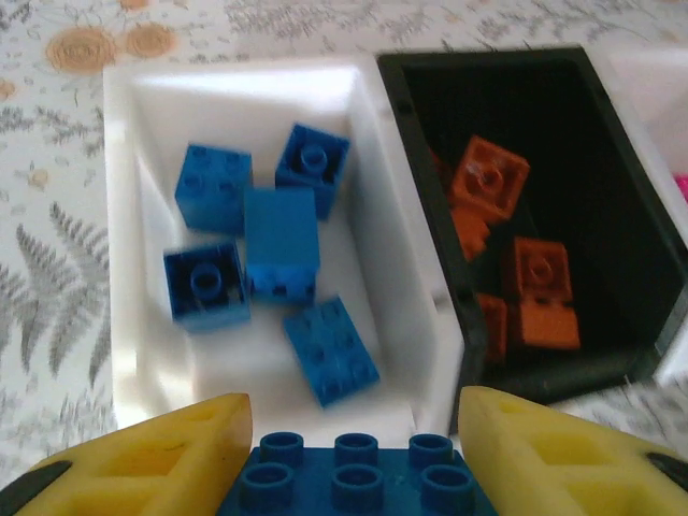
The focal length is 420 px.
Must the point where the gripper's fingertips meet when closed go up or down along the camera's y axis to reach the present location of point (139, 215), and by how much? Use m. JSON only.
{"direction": "up", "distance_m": 0.051}

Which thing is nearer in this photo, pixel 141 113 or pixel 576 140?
pixel 141 113

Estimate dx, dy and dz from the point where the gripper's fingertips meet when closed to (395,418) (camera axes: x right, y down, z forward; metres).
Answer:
(0.018, 0.033, 0.082)

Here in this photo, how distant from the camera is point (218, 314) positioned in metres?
0.183

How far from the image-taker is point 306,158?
216 millimetres

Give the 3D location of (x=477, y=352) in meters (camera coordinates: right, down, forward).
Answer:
(0.050, 0.036, 0.161)

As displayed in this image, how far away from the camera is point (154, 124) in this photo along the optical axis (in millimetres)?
190

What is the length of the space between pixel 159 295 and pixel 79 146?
136mm

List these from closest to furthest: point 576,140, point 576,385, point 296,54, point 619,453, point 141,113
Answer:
1. point 619,453
2. point 141,113
3. point 576,385
4. point 576,140
5. point 296,54

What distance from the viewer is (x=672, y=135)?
0.297 metres

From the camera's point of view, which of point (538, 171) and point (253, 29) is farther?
point (253, 29)

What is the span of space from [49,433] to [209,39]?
254 millimetres

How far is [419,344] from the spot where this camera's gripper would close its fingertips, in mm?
85

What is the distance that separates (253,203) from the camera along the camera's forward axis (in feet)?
0.606

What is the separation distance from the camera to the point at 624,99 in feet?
0.717

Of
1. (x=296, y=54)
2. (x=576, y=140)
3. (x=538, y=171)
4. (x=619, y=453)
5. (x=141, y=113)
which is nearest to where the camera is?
(x=619, y=453)

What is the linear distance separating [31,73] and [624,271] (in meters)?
0.359

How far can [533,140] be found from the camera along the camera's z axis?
0.856ft

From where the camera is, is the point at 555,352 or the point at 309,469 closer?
the point at 309,469

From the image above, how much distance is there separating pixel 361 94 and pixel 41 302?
19.1 cm

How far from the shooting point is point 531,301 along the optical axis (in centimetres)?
22.0

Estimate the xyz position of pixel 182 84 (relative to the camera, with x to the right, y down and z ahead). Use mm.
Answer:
(-72, -75, 180)

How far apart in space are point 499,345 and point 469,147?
0.335 ft

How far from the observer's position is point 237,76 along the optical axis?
18.6 centimetres

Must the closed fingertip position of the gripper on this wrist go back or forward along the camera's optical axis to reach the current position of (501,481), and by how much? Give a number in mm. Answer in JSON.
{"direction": "back", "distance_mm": 27}

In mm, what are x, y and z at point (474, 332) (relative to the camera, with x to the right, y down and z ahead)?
(48, 28, 159)
